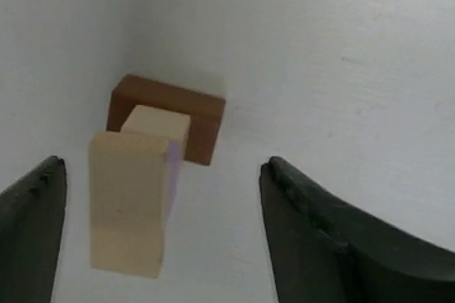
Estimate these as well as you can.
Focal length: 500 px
* **the light tan block at <131, 164> side relative to gripper (left/right):** left
* **the dark brown block at <133, 91> distance along gripper axis:** 9.6 cm
* **left or right the dark brown block at <133, 91>:** left
* **end effector to the light tan block at <131, 164> axial:** 2.5 cm
